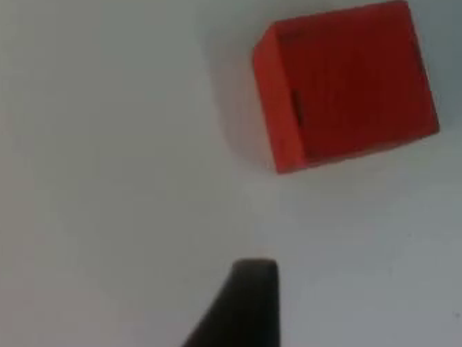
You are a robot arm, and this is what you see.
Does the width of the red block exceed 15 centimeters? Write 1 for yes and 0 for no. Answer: 0
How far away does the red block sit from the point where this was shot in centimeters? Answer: 28 centimeters
